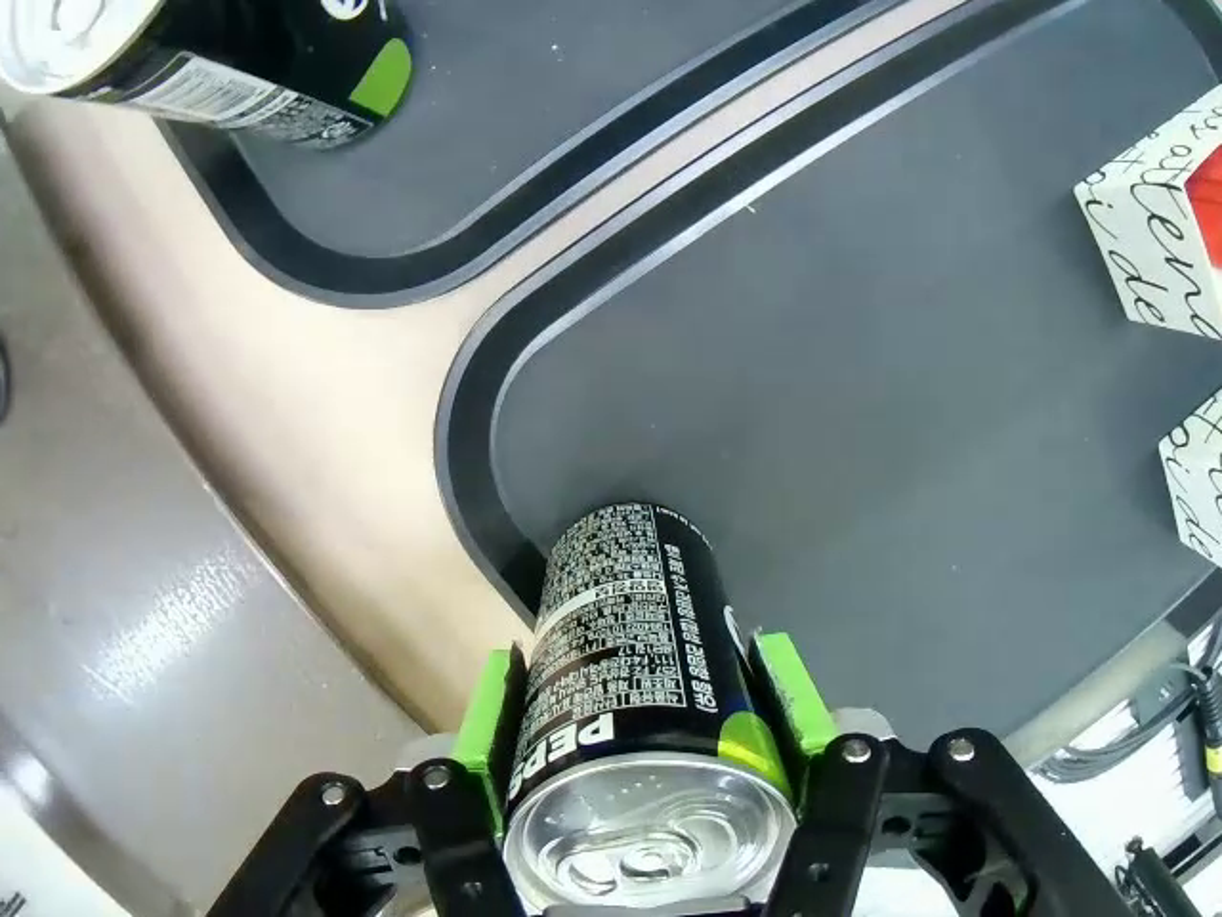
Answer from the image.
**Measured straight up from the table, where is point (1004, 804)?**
It's 13.8 cm up.

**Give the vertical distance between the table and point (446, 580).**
Its height is 0.0 cm.

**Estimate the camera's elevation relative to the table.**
It's 20.4 cm up.

